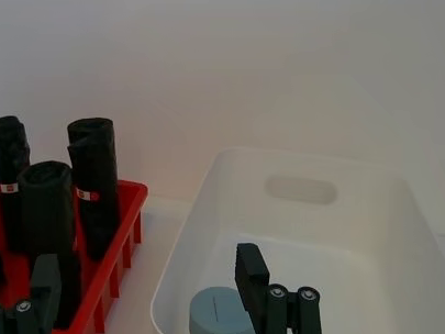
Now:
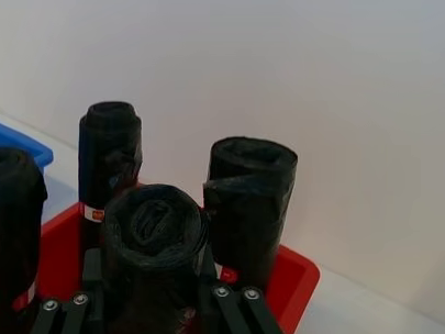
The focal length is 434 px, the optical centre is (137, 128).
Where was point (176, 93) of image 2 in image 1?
[41, 108]
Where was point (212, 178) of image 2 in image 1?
[71, 142]
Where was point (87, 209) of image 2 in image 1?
[2, 186]
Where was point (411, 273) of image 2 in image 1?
[205, 182]
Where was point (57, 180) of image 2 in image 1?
out of view
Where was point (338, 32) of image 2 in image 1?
[129, 50]
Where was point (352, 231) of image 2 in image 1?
[169, 167]
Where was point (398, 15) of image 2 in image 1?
[156, 37]
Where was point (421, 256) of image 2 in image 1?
[207, 170]
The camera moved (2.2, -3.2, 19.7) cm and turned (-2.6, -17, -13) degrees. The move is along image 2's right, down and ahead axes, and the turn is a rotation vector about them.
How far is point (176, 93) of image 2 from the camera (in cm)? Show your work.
Same point in image 1: (41, 108)
Lens distortion: small
Corrected for the turn = (41, 108) rotated by (2.6, 17, 13) degrees = (179, 82)
Disparity in y = 82 - 93 = -11 px
Pixels from centre = 82 - 128 = -46 px
Depth = (focal length * move down - pixels from centre * move ahead) / disparity = (434 * (-3.2) - (-46) * 19.7) / (-11) = (-1388.8 - (-906.2)) / (-11) = -482.6 / (-11) = 43.9 cm
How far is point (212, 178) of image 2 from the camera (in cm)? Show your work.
Same point in image 1: (71, 142)
Lens distortion: small
Corrected for the turn = (71, 142) rotated by (2.6, 17, 13) degrees = (200, 122)
Disparity in y = 122 - 178 = -56 px
Pixels from centre = 122 - 128 = -6 px
Depth = (focal length * move down - pixels from centre * move ahead) / disparity = (434 * (-3.2) - (-6) * 19.7) / (-56) = (-1388.8 - (-118.2)) / (-56) = -1270.6 / (-56) = 22.7 cm
